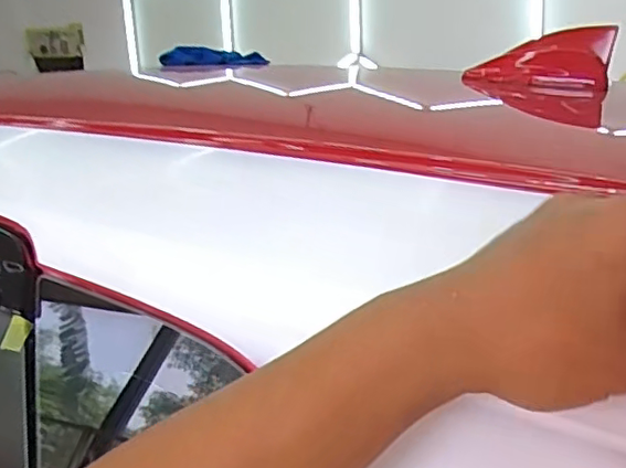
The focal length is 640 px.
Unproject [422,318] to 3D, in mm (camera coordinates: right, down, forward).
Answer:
(42, 32, 246)

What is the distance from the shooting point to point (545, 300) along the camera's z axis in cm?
23.8

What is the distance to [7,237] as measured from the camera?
0.48 meters

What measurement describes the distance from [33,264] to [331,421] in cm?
30.8

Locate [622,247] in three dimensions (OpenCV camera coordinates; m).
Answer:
(0.117, 0.005, 0.242)

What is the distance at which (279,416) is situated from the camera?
0.773 ft

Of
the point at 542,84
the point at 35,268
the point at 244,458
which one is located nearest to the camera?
the point at 244,458

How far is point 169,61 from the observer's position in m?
1.23

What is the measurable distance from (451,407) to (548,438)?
48 mm

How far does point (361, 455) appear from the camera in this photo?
244mm

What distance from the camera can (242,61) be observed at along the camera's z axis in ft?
4.09

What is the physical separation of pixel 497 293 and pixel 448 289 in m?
0.02

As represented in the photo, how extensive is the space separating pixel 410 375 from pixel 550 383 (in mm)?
53

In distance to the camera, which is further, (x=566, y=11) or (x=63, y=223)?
(x=566, y=11)

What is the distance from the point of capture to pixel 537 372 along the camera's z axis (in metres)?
0.24

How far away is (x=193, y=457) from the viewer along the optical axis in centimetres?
22.8

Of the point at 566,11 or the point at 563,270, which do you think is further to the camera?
the point at 566,11

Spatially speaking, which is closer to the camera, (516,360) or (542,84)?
(516,360)

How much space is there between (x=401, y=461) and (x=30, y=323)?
0.28m

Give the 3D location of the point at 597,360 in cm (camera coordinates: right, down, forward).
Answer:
(10.6, 4.7, 23.8)

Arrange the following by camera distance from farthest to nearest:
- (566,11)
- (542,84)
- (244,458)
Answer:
(566,11)
(542,84)
(244,458)

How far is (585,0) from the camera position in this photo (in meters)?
2.57

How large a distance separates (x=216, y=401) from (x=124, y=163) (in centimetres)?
35.3
